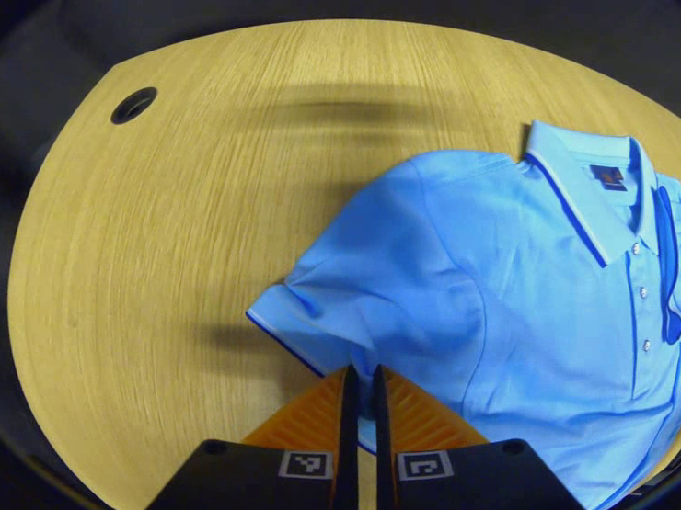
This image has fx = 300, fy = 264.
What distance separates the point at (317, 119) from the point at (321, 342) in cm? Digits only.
16.5
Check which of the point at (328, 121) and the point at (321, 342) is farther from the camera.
point at (328, 121)
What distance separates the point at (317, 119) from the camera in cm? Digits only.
18.8
